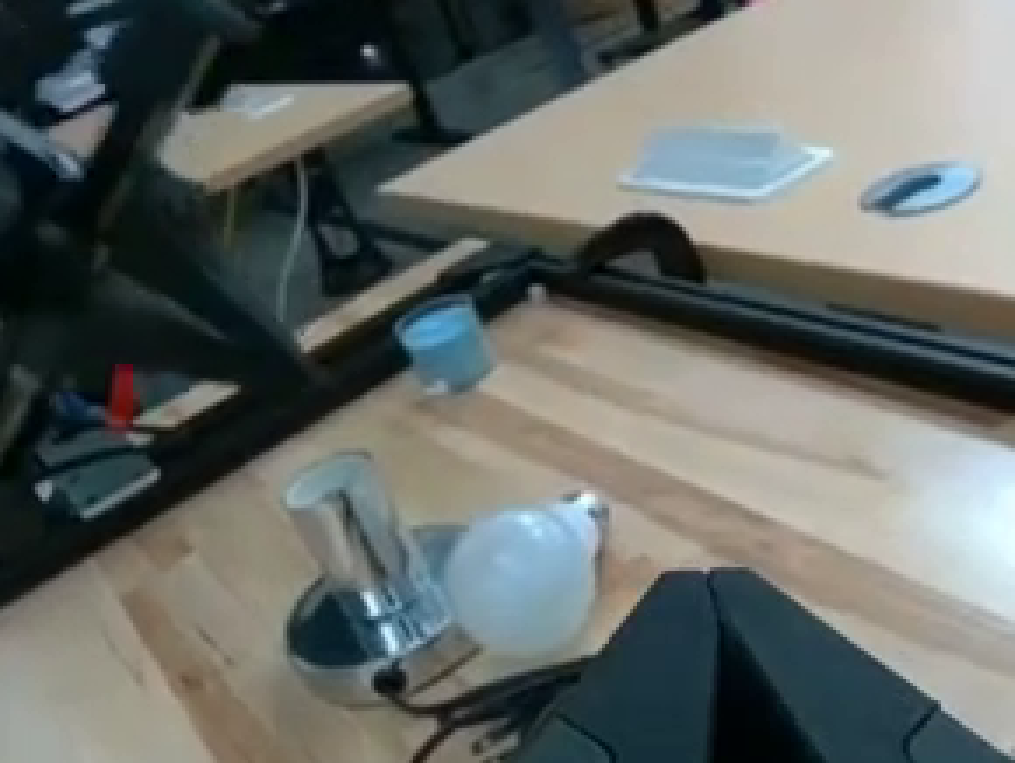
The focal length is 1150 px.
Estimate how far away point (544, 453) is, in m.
0.596
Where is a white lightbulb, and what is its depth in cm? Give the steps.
Position in the image: (519, 582)
Endpoints: (516, 507), (546, 658)
Span in pixels = √((546 - 516)² + (658 - 507)²) = 154 px
Actual span ≈ 5.9 cm
Distance from the camera = focal length · actual span / span in pixels = 1150 · 5.9 / 154 = 44.1 cm
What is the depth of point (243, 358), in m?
0.373
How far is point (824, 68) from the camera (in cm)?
103.3
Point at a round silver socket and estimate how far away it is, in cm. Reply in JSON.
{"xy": [358, 554], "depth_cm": 45.8}
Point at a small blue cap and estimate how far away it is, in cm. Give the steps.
Position in the image: (442, 341)
Endpoints: (429, 306), (464, 390)
Span in pixels = √((464 - 429)² + (390 - 306)²) = 91 px
Actual span ≈ 5.8 cm
Distance from the camera = focal length · actual span / span in pixels = 1150 · 5.8 / 91 = 73.3 cm
